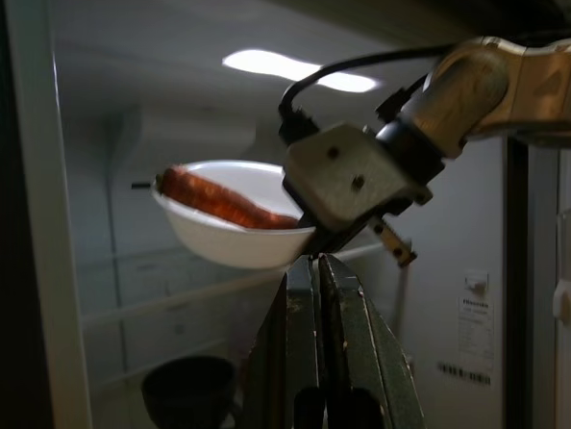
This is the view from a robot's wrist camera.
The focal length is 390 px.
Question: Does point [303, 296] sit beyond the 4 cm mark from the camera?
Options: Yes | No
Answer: Yes

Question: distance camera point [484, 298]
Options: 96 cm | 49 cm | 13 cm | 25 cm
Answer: 49 cm

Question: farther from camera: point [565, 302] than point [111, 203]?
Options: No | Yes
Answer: No

